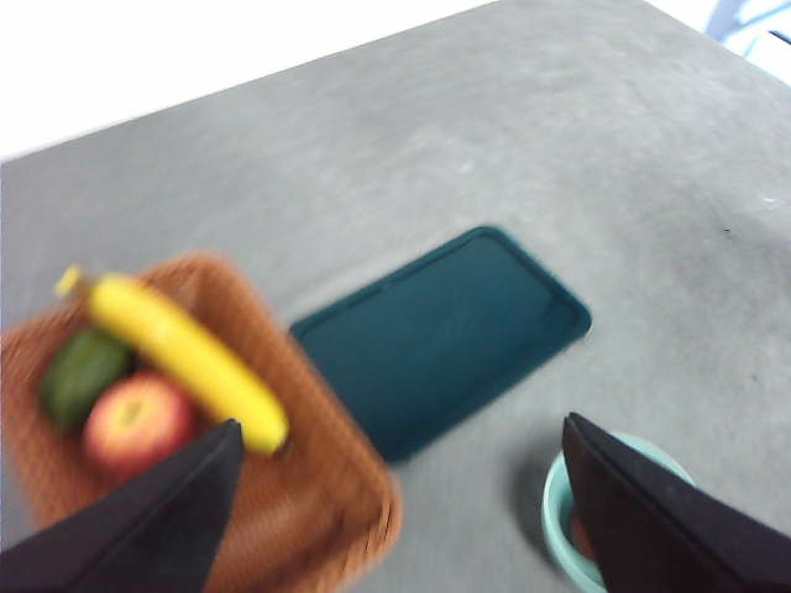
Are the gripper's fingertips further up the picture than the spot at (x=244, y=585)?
yes
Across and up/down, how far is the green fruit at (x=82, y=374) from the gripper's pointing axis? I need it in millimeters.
left 233 millimeters, down 123 millimeters
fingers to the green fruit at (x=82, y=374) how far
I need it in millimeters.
roughly 366 millimeters
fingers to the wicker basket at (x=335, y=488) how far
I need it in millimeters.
roughly 317 millimeters
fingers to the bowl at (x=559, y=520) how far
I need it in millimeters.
roughly 360 millimeters
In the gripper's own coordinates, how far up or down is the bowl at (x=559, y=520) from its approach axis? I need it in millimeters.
down 241 millimeters
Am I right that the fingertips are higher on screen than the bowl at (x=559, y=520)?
yes
